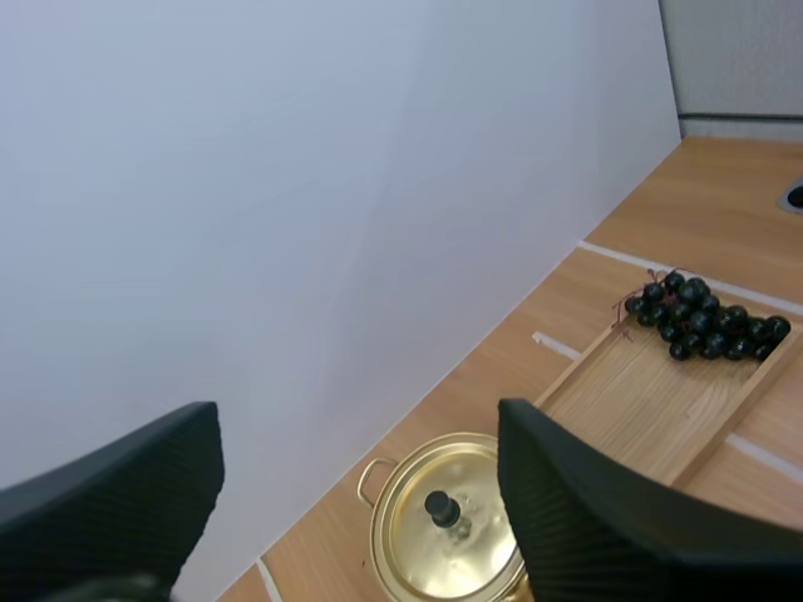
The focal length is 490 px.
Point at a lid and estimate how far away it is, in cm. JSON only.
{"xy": [442, 536], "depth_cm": 43.7}
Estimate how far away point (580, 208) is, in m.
0.706
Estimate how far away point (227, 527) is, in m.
0.570
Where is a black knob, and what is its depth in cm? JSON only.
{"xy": [444, 511], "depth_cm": 42.9}
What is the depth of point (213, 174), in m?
0.430
